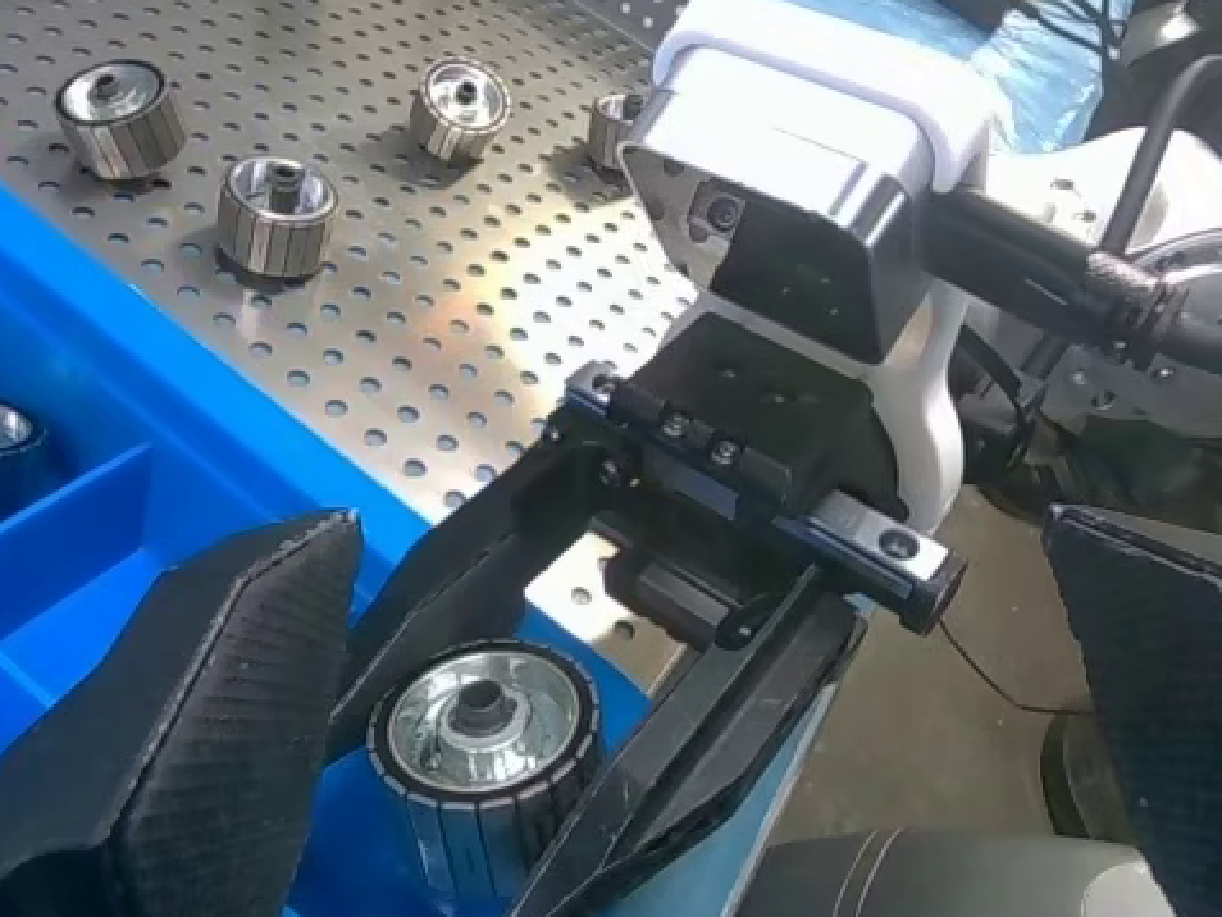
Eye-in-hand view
Would a 2 inches slot accommodate the held roller widthwise? True or false?
=> true
Guess how far the held roller is from the lens. Give it in inches. No need to be exact. Digits only.
=> 6
